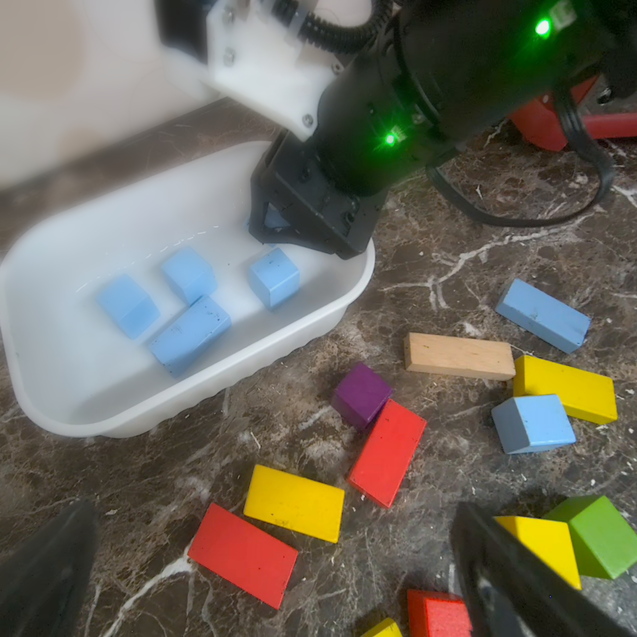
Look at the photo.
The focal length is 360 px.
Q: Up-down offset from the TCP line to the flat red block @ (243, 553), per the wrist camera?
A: 4.9 in down
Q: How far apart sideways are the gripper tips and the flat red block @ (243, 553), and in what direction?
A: 0.7 in left
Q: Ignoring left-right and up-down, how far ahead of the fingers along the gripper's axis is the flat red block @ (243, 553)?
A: 2.6 in
